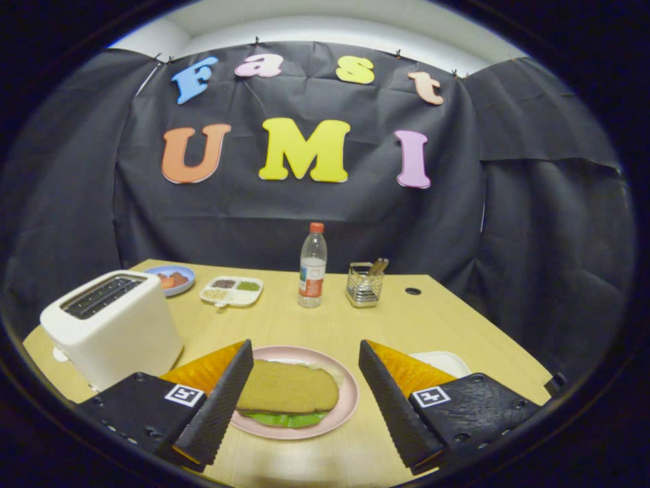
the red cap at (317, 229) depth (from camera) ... 504 millimeters
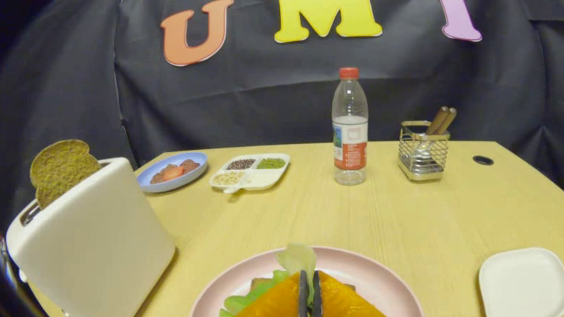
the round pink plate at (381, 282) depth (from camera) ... 179 millimeters
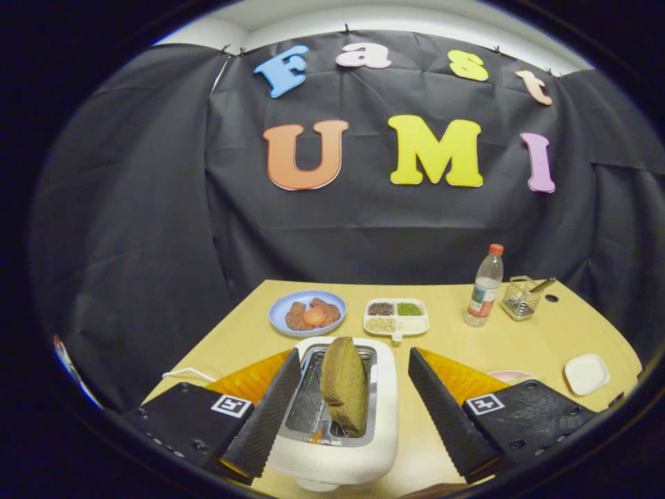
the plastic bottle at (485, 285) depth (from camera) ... 410 millimeters
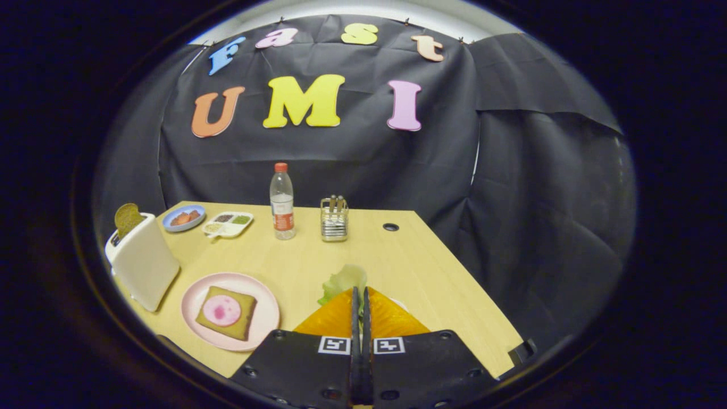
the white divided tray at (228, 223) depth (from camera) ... 478 millimeters
